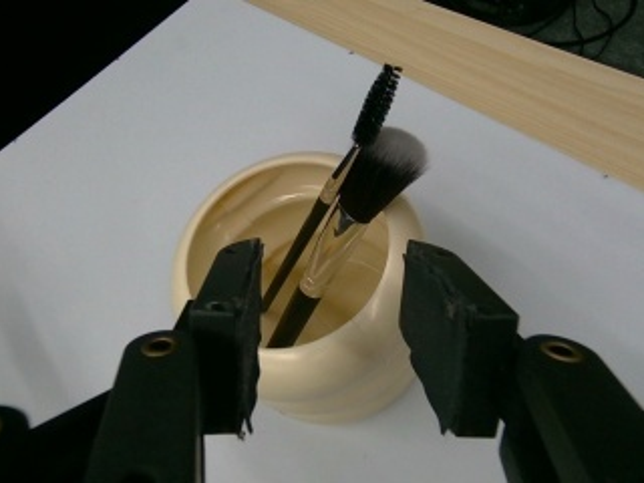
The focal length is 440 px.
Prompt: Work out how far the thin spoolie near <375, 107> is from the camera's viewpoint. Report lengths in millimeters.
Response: 137

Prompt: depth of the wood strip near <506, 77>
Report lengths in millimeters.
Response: 337

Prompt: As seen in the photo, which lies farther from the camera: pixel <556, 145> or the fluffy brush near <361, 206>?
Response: pixel <556, 145>

